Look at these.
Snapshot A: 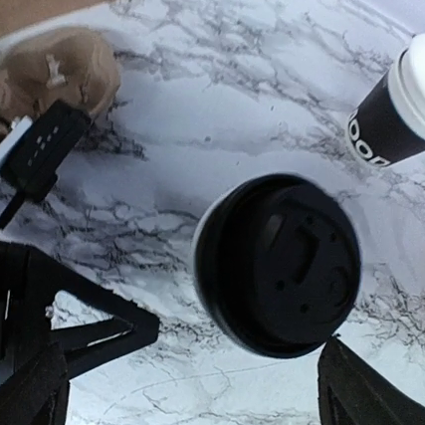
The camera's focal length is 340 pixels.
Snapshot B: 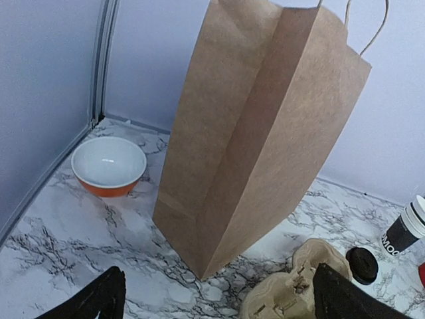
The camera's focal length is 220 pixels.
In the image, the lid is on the right.
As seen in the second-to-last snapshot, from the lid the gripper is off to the left.
